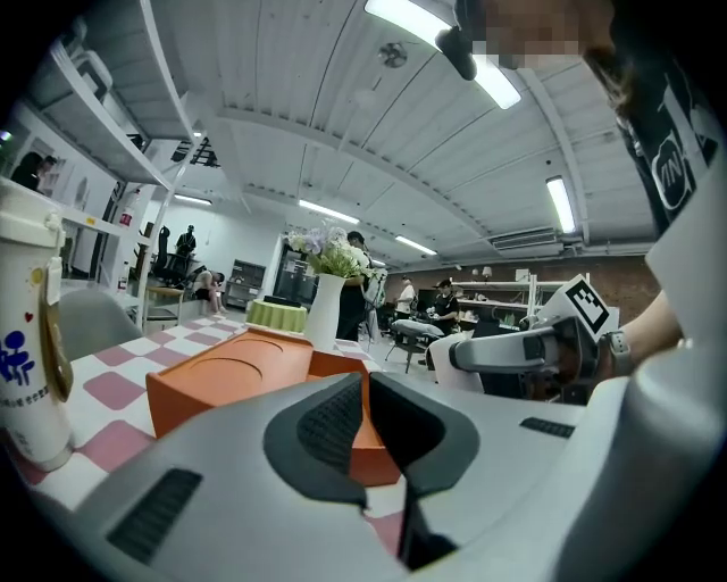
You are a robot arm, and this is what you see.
Looking through the camera, the spot at pixel (227, 300) is about 3.75 metres away.
Relative to the camera, the spot at pixel (418, 272) is deeper than the spot at pixel (325, 177) by 2.15 metres.
The spot at pixel (270, 305) appears at a camera distance of 1.58 metres.
